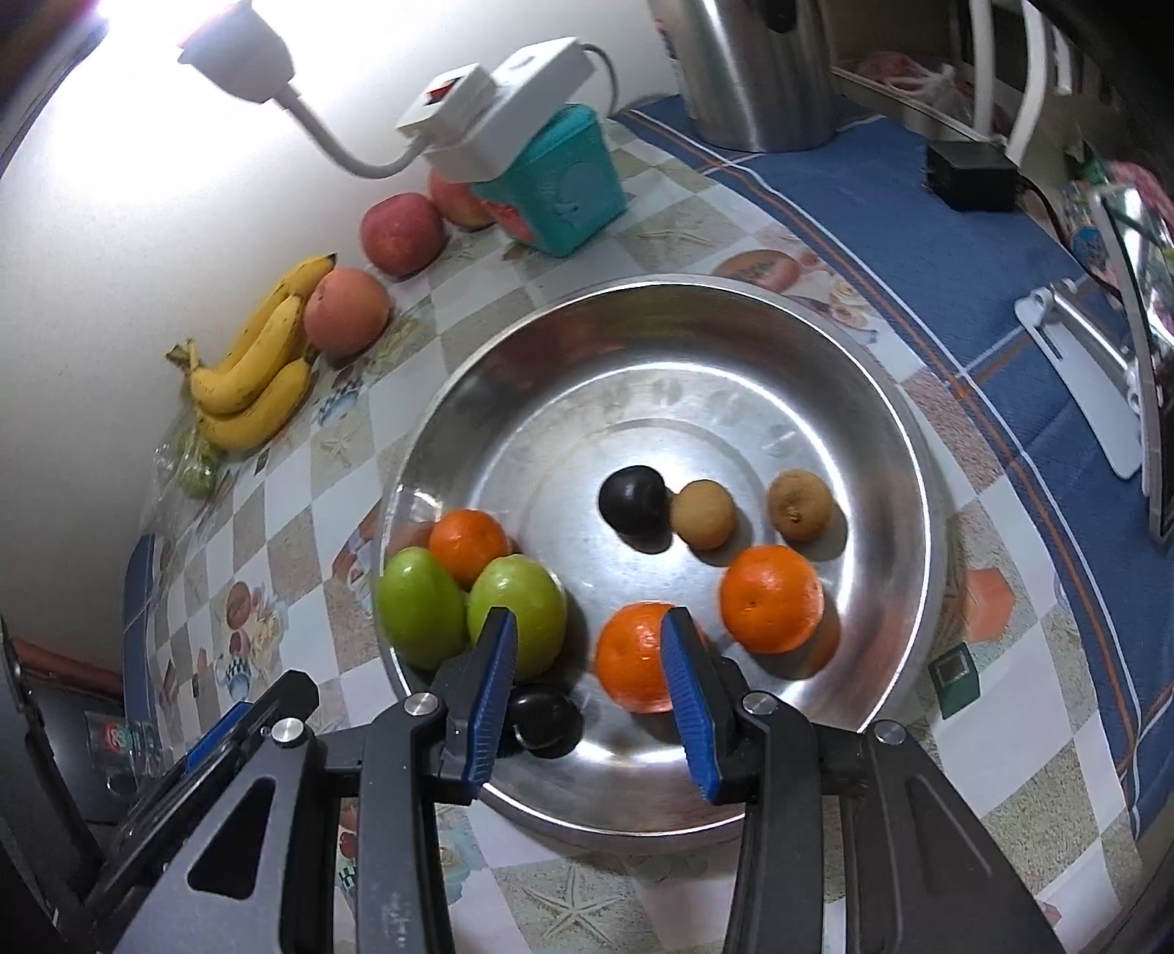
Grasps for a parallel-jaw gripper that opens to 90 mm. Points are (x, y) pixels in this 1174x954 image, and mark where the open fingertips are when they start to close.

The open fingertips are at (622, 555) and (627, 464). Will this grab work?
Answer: Yes

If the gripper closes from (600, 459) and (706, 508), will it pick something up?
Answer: No

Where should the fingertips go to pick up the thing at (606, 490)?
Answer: [[630, 583], [645, 437]]

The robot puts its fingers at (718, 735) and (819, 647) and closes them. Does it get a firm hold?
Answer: No

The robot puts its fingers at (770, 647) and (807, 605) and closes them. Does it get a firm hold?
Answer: No

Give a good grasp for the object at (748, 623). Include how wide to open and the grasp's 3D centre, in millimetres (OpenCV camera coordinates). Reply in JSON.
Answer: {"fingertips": [[696, 578], [842, 627]], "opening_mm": 59, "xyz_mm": [68, 36, 152]}

